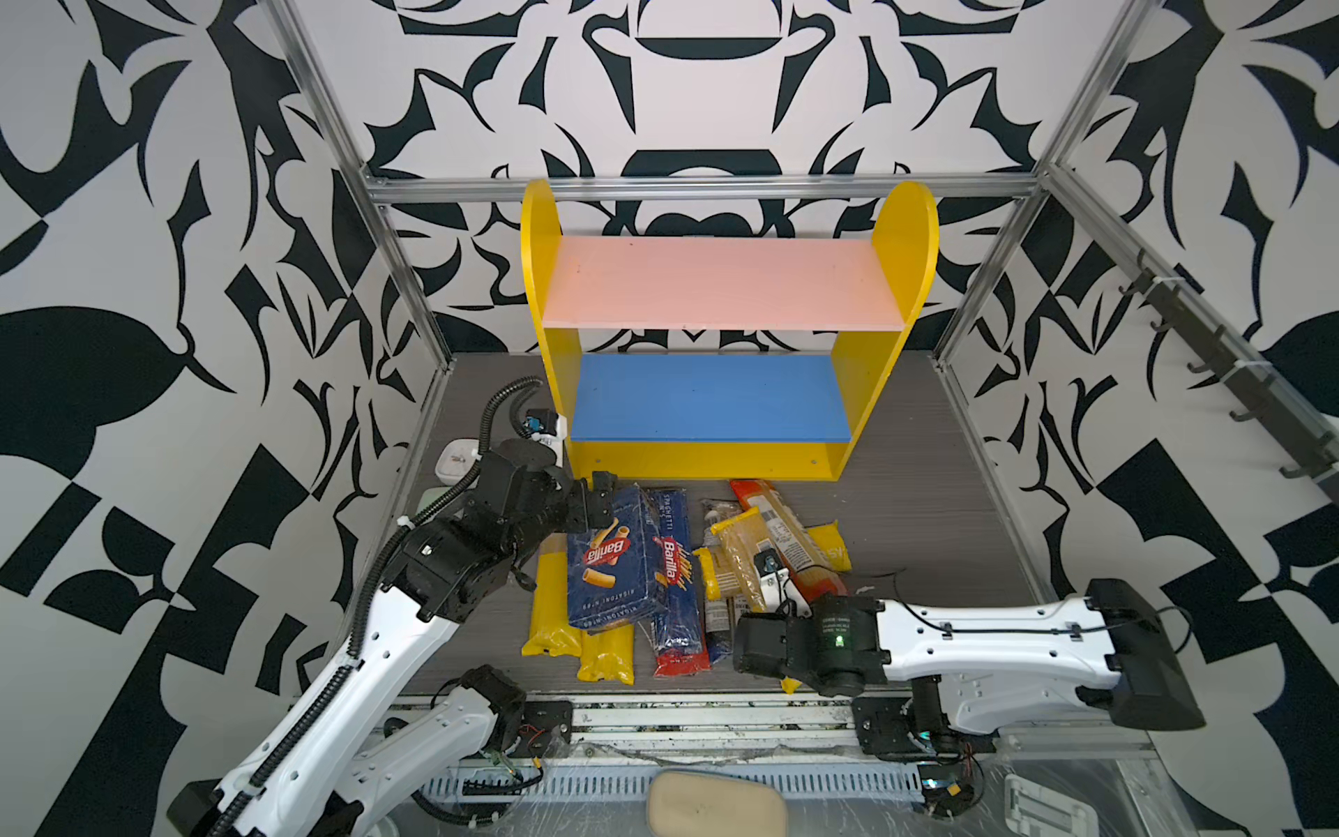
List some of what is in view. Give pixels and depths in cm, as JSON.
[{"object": "blue Barilla spaghetti bag", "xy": [674, 630], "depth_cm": 78.2}, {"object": "yellow shelf unit", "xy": [722, 358], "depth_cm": 126.7}]
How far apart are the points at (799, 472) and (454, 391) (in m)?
0.781
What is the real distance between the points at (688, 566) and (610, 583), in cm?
13.3
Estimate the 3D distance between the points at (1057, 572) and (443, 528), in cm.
98.9
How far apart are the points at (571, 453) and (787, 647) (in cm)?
53.0
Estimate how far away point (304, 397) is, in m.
0.817
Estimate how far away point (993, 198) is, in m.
0.986
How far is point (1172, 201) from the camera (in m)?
0.713
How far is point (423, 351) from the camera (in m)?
1.224
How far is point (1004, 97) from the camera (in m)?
0.849
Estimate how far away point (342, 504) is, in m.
0.915
